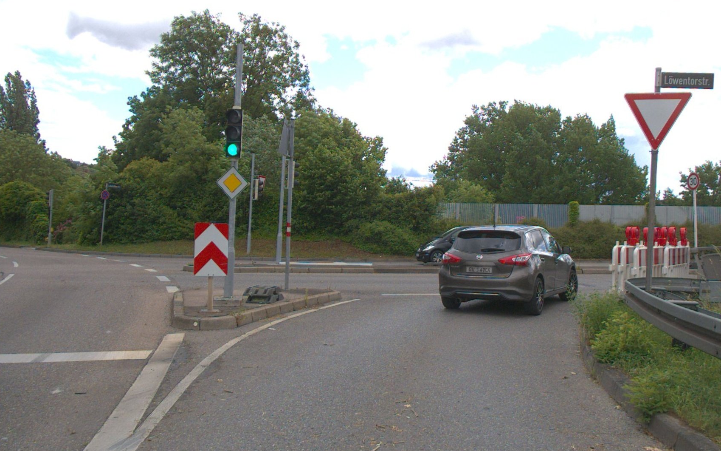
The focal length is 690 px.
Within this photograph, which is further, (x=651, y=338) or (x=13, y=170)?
(x=13, y=170)

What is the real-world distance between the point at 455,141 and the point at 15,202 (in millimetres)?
40489

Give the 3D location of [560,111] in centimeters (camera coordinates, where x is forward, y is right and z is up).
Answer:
(6149, 1804, 976)

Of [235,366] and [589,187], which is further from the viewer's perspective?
[589,187]

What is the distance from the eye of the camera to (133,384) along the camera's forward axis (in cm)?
651

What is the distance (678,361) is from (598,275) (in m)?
15.6

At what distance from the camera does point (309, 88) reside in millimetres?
41296

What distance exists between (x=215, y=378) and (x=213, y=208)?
2663 centimetres

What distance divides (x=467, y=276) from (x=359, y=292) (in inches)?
158

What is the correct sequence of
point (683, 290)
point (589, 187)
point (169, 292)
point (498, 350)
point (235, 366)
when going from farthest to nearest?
point (589, 187)
point (169, 292)
point (683, 290)
point (498, 350)
point (235, 366)

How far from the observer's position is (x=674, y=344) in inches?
262

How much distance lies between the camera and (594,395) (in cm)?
636

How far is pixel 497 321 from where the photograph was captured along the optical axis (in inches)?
437

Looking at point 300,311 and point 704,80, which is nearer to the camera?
point 704,80

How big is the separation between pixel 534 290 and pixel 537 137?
145 feet

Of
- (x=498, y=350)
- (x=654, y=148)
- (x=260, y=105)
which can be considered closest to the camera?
(x=498, y=350)

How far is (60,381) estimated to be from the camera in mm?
6562

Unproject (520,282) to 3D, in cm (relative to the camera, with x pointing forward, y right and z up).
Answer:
(1125, 263, -89)

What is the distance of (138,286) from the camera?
15.9 meters

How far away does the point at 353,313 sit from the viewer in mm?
11707

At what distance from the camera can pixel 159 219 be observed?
32.8 meters

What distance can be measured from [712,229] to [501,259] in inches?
1069

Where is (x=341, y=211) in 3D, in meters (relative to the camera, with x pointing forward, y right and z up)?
(32.64, -0.91, 0.66)
